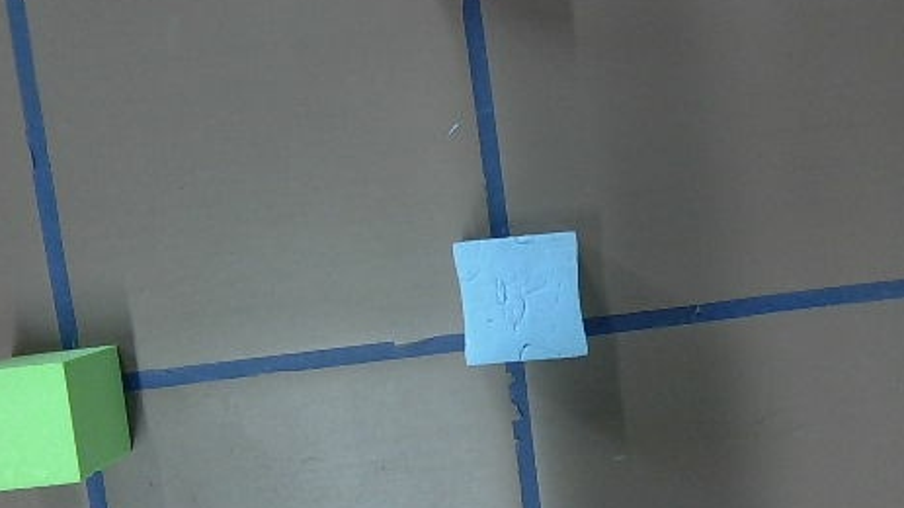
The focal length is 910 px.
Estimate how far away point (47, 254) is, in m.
0.49
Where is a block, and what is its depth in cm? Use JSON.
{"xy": [40, 421], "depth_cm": 43.8}
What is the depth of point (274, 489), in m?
0.50
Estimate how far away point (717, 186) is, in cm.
48.0
